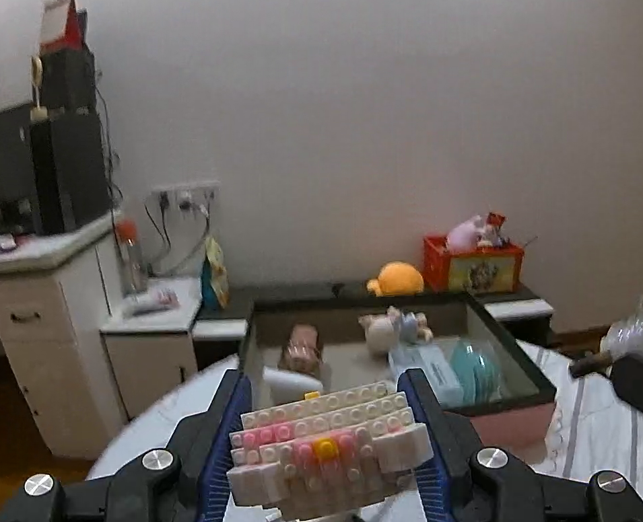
**Locate a white-and-pink brick model with one point.**
(x=322, y=451)

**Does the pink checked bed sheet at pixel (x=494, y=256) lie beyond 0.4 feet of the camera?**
I can't find the pink checked bed sheet in this picture.

